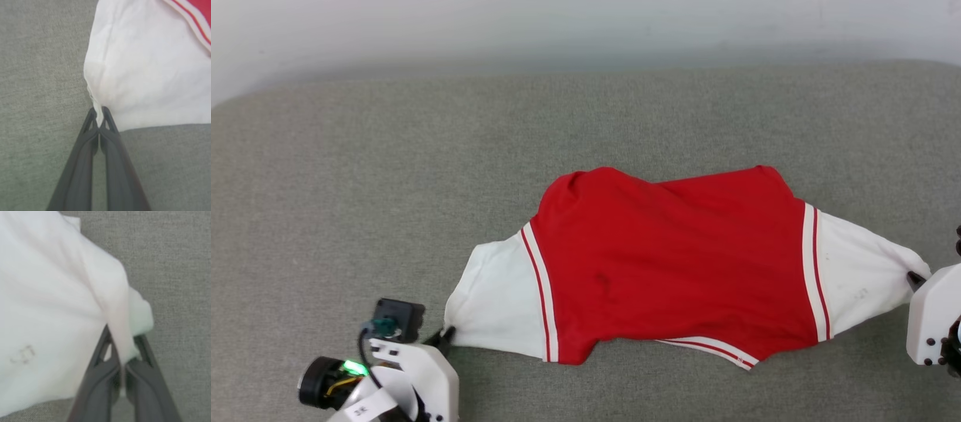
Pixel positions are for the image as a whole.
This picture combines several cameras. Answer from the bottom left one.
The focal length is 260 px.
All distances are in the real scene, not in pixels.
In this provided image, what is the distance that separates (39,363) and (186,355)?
4.02 inches

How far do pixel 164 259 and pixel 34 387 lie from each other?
12.3cm

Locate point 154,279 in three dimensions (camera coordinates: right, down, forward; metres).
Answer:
(0.035, -0.027, 0.180)

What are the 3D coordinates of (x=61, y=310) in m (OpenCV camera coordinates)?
(-0.020, -0.003, 0.122)

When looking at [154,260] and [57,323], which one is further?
[154,260]

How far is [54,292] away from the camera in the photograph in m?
0.122

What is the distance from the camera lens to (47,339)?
12.2cm

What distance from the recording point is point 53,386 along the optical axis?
0.406 feet

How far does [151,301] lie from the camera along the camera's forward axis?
0.177 m

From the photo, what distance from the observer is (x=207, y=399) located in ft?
0.564

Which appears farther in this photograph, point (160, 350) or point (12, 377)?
point (160, 350)

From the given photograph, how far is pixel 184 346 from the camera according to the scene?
0.175 meters

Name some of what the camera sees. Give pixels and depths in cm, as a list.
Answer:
- sleeve (32, 326): 12.4 cm

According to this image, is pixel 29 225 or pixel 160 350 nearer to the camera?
pixel 29 225

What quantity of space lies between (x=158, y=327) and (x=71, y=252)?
0.088 meters

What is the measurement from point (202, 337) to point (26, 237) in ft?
0.430

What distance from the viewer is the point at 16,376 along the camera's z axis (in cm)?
12.6

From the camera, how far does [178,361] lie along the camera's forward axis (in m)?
0.173
